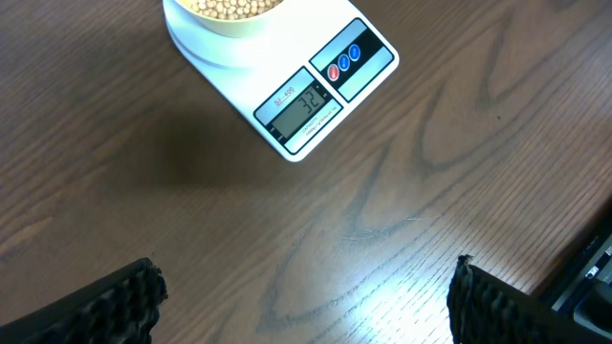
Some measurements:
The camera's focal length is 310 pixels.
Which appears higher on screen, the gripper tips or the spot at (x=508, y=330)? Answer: The gripper tips are higher in the photo.
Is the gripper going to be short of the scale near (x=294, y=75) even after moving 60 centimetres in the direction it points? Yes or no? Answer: no
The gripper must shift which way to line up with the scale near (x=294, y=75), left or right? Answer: I'd say left.
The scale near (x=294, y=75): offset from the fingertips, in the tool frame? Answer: It's 1.3 centimetres to the left, 2.6 centimetres up and 23.1 centimetres forward in the gripper's frame.
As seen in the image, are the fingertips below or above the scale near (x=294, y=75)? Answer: In the image, the fingertips are below the scale near (x=294, y=75).
